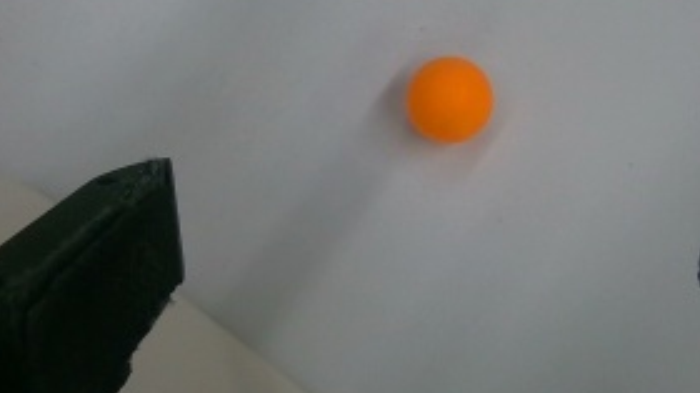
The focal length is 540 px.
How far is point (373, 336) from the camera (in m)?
0.256
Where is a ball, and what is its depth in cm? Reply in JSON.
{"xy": [451, 98], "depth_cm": 24.2}
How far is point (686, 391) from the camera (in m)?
0.255
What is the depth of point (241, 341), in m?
0.254
